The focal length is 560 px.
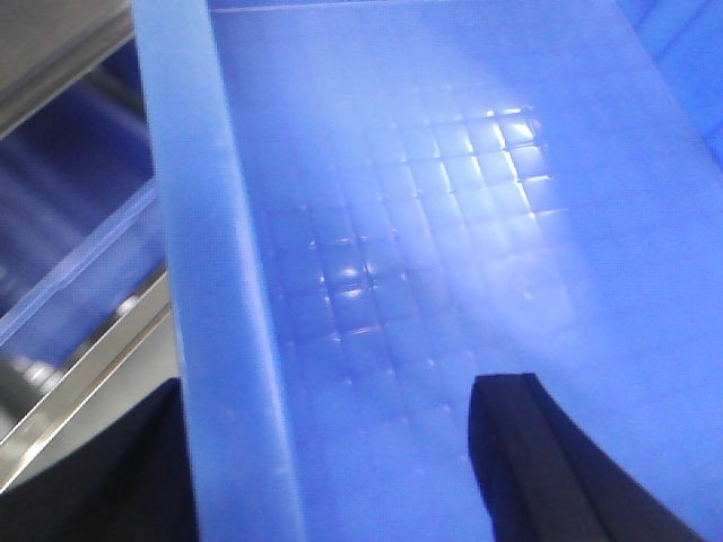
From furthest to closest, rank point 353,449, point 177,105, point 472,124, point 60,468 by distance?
1. point 472,124
2. point 353,449
3. point 177,105
4. point 60,468

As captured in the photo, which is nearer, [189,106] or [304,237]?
[189,106]

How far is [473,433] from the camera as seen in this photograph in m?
0.107

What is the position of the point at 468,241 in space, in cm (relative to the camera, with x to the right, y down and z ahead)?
(5.8, -0.2, 27.2)

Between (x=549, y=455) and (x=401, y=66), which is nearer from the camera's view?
(x=549, y=455)

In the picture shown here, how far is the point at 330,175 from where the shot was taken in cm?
27.5

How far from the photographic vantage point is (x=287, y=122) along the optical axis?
0.954 ft

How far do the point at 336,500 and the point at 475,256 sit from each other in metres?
0.126

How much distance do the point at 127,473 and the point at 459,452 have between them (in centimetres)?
21.7

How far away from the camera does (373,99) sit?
30.3cm

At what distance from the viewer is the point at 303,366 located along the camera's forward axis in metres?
0.247

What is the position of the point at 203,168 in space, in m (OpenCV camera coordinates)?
(-0.032, -0.017, 0.122)

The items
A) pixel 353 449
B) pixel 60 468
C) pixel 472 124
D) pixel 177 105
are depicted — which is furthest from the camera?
pixel 472 124

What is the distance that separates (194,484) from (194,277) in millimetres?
41

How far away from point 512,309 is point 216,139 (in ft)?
0.595

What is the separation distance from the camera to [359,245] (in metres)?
0.273

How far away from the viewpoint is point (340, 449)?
0.236 metres

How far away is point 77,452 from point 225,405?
25mm

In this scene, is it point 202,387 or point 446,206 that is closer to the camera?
point 202,387

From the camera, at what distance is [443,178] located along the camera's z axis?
0.935 feet

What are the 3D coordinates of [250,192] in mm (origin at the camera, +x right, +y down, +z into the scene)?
(-57, -31, 320)

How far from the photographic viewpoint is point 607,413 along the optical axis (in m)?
0.253

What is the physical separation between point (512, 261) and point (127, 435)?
221mm
